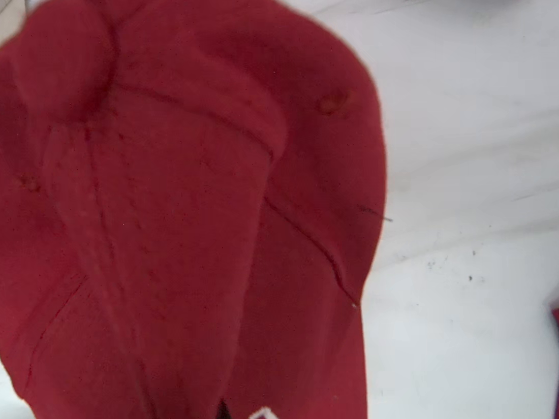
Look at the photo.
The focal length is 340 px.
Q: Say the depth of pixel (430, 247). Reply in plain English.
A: Pixel (430, 247) sits 29.4 cm from the camera.
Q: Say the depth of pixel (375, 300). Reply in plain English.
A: Pixel (375, 300) sits 28.0 cm from the camera.
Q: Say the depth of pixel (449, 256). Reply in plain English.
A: Pixel (449, 256) sits 29.8 cm from the camera.
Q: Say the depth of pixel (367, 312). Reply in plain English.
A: Pixel (367, 312) sits 27.7 cm from the camera.
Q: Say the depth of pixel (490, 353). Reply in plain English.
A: Pixel (490, 353) sits 30.7 cm from the camera.
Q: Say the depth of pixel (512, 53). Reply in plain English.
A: Pixel (512, 53) sits 31.5 cm from the camera.
